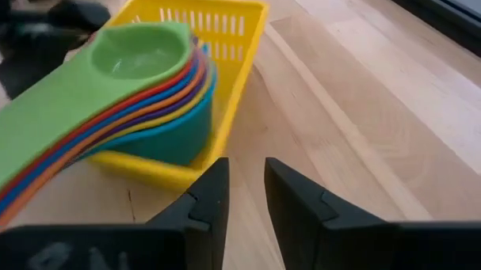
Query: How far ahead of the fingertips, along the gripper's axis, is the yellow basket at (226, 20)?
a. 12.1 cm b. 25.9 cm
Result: a
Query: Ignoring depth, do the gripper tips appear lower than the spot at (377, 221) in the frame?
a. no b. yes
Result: a
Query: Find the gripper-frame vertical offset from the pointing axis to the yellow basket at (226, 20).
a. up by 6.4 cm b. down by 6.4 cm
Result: a
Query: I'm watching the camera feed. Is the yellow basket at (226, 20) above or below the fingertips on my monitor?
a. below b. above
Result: b
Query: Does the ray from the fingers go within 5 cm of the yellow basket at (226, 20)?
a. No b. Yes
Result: a
